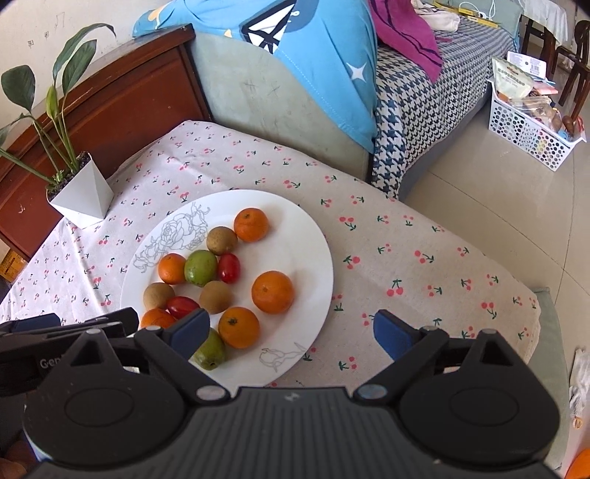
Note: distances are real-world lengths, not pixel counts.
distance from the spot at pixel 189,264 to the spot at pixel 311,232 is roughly 110 millimeters
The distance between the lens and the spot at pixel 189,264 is 227 millimeters.
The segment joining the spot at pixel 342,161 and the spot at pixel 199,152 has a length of 205 millimeters.
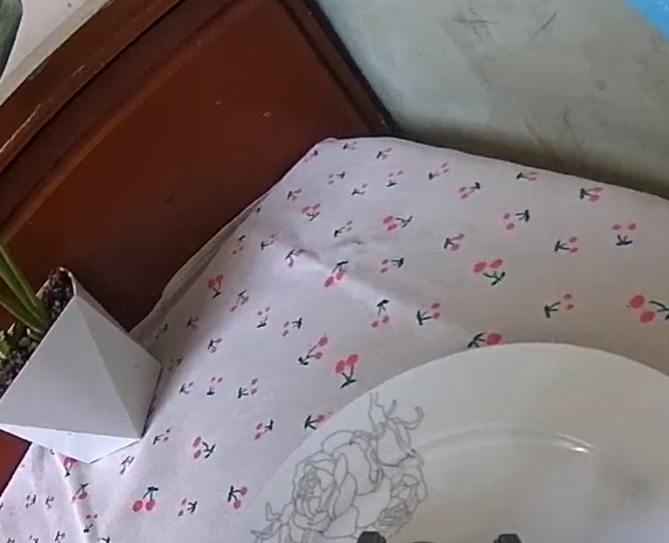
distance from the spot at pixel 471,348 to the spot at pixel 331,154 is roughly 224 millimeters
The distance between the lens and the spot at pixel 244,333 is 364 millimeters.
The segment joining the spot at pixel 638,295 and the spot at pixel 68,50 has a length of 328 millimeters.
